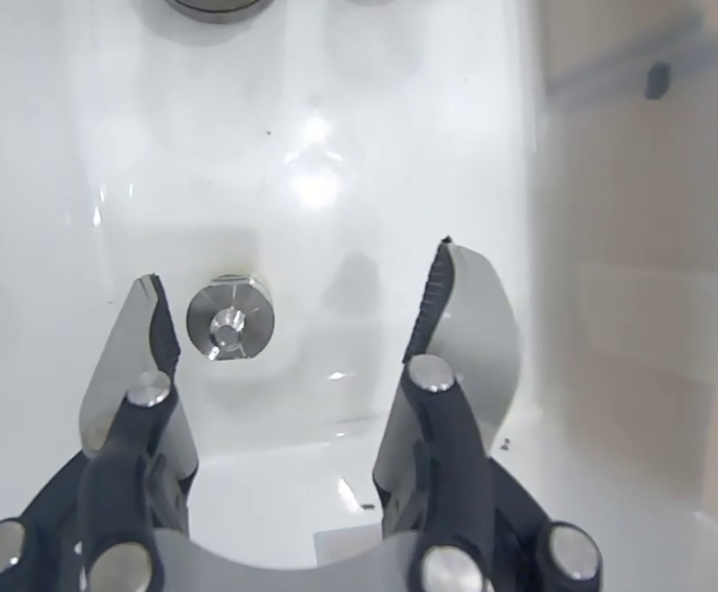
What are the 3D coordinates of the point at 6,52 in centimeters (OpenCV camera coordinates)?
(-12.3, -8.5, 13.3)

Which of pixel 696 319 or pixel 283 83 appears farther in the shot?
pixel 283 83

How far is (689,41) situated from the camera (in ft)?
0.37

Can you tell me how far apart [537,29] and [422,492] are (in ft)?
0.56

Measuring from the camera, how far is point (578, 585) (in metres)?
0.07

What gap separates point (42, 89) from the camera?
13.8 cm

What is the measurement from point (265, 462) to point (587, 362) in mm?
130

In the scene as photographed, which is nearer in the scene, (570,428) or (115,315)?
(115,315)

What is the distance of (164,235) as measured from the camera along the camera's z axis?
0.16m

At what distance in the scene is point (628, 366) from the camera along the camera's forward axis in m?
0.15

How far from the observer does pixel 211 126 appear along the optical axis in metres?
0.15

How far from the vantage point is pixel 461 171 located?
176mm

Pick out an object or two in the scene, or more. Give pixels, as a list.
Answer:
- small metal stud (230, 331)

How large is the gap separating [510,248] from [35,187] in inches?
7.18

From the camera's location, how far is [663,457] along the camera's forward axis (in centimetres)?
14.0

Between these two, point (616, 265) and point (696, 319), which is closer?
point (696, 319)

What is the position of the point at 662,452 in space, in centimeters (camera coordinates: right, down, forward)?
(9.0, 4.7, 14.1)

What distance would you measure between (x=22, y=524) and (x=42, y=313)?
4.45 inches
